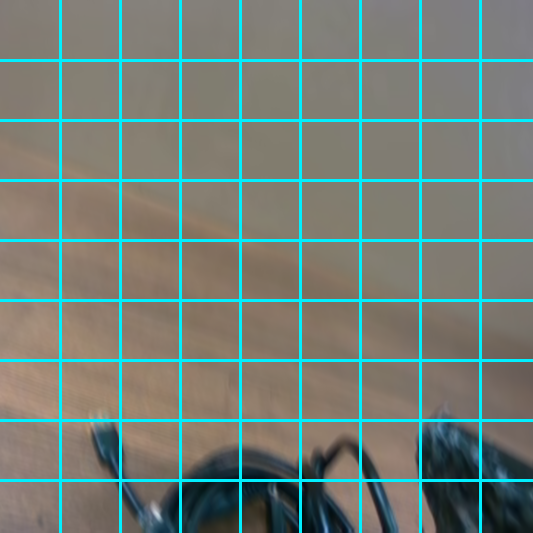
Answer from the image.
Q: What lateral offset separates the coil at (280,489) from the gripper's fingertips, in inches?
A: Right: 1.8 in.
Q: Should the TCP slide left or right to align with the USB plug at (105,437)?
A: Left.
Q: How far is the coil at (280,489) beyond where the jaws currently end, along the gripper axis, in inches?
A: 4.6 in.
